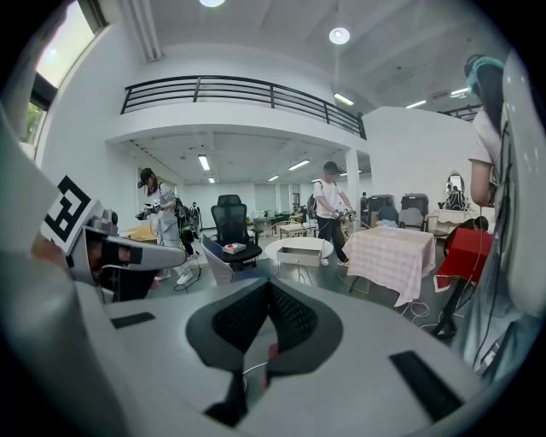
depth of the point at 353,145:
2.864 m.
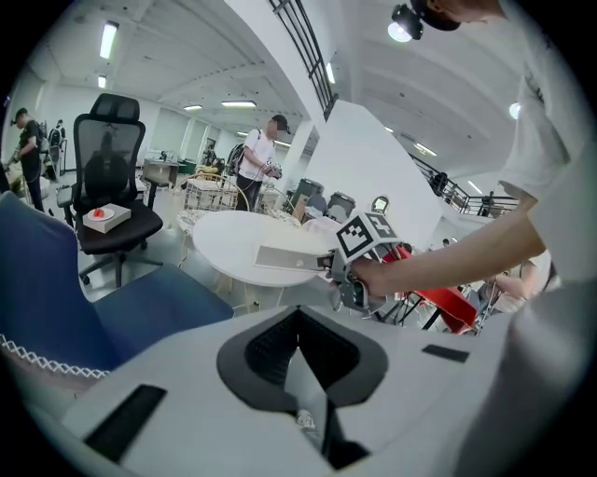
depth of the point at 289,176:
3.108 m.
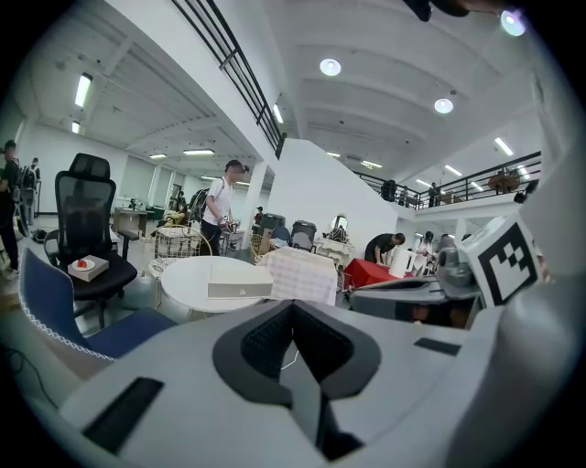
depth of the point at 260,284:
0.490 m.
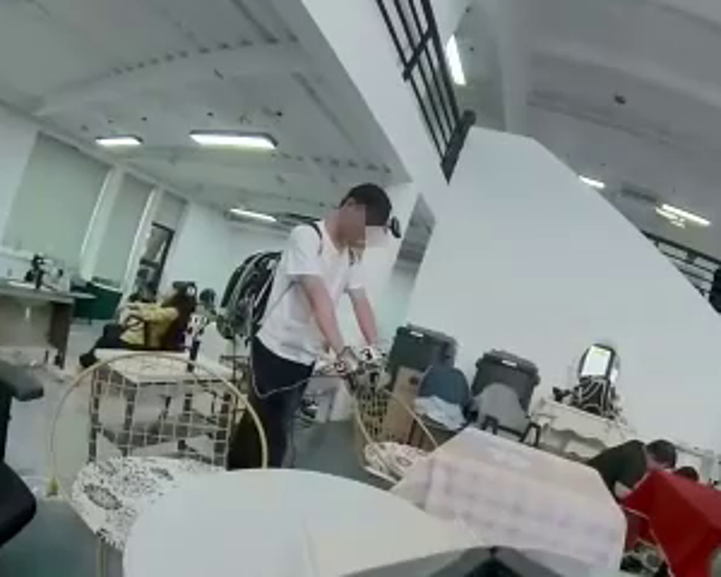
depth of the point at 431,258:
4.151 m.
